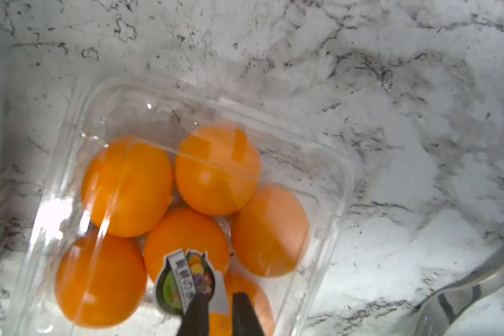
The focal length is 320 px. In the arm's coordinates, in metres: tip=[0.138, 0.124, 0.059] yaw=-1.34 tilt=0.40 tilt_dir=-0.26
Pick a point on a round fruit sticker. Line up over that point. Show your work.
Round fruit sticker: pixel (186, 282)
Spot straight below the gripper: (212, 274)
Gap right in the image ≈ -0.009 m
Gap up in the image ≈ -0.001 m
Image right, in the arm's axes = (cos(yaw), sin(yaw)) = (cos(-1.34), sin(-1.34)) = (0.229, -0.973)
Image up, in the arm's axes = (-sin(yaw), cos(yaw)) = (0.973, 0.229)
Move = gap right × image right + gap up × image up = -0.009 × (0.229, -0.973) + (-0.001) × (0.973, 0.229) = (-0.003, 0.009) m
Goal = tip + move = (0.138, 0.124) + (-0.003, 0.009) = (0.135, 0.133) m
Distance to move = √((-0.003)² + 0.009²) = 0.009 m
Lined up already (within 0.02 m)? 0.009 < 0.02, so yes
